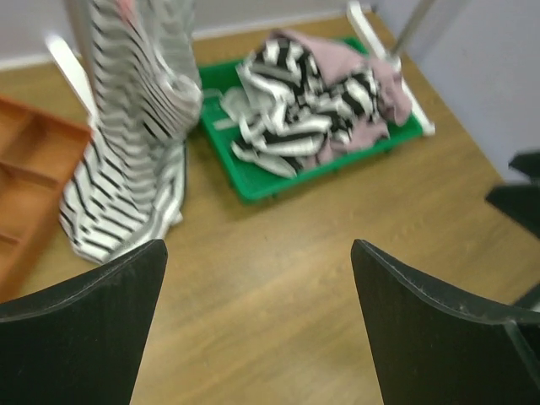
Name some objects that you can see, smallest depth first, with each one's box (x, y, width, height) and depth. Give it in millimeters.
black white striped cloth: [60, 0, 142, 263]; 455 mm
orange wooden box: [0, 97, 90, 205]; 475 mm
black white striped cloth: [231, 37, 149, 140]; 519 mm
green plastic tray: [200, 38, 223, 164]; 539 mm
pink cloth: [270, 30, 142, 139]; 547 mm

